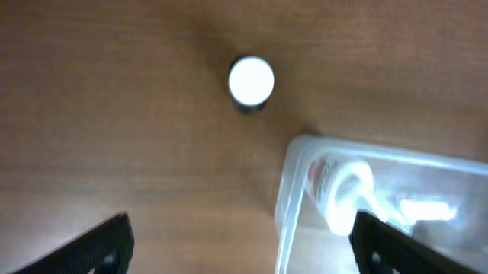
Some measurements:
fingertips to the white cap located at (252, 76): 5 millimeters to the right, 37 millimeters up, 90 millimeters forward
forward distance from the fingertips along the tool axis to the container located at (422, 189): 167 millimeters
the container located at (422, 189) left/right of gripper: right
